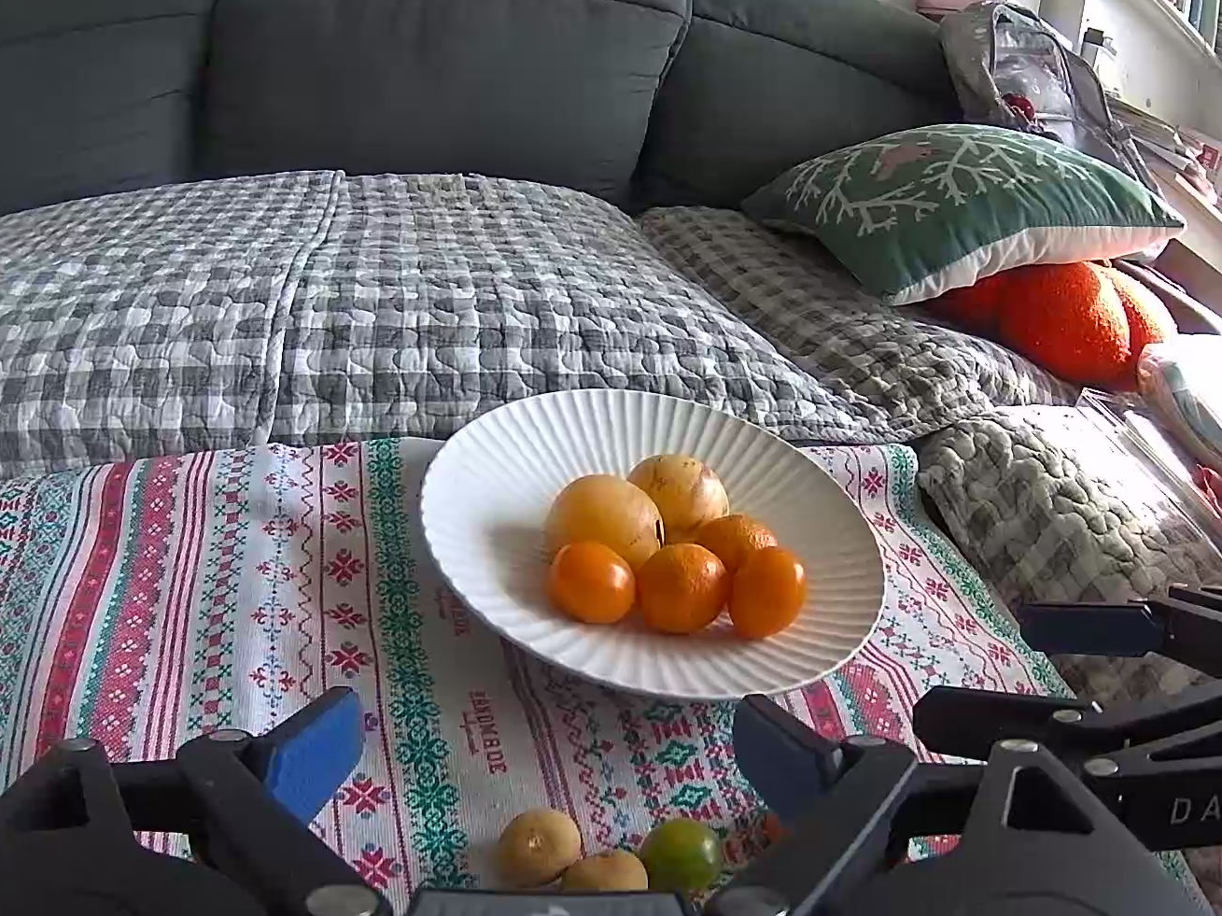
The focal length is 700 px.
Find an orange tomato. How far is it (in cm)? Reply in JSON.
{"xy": [593, 582], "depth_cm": 26.6}
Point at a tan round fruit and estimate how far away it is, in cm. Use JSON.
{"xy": [608, 511], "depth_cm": 28.4}
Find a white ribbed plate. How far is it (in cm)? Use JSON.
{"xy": [494, 481], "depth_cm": 32.5}
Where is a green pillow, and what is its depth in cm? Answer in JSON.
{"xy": [924, 211], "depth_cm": 46.7}
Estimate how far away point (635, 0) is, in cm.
66.1
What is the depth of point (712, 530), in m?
0.296
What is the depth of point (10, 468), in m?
0.309
